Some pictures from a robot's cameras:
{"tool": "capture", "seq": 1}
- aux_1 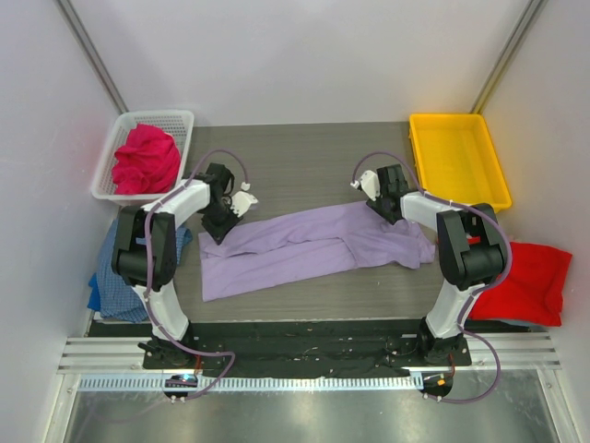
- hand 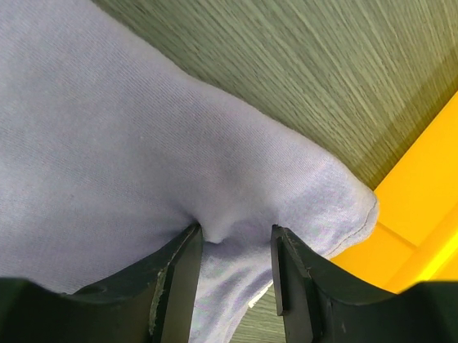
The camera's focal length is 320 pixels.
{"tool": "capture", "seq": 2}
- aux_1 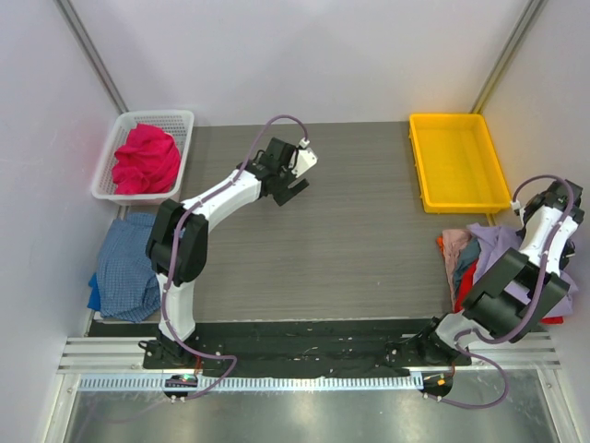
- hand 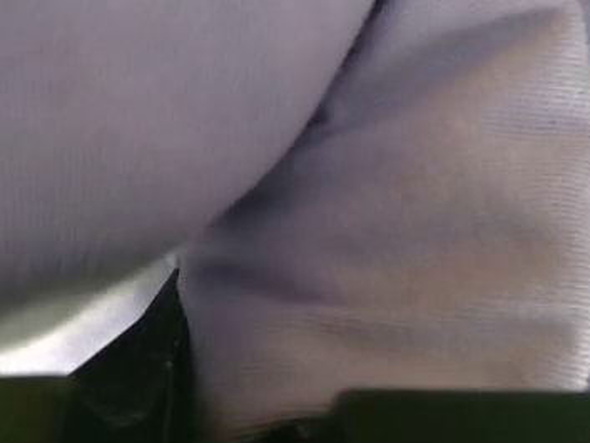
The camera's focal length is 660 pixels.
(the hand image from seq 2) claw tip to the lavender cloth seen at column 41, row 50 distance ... 69 mm.
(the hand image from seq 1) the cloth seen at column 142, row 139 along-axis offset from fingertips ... 7 mm.
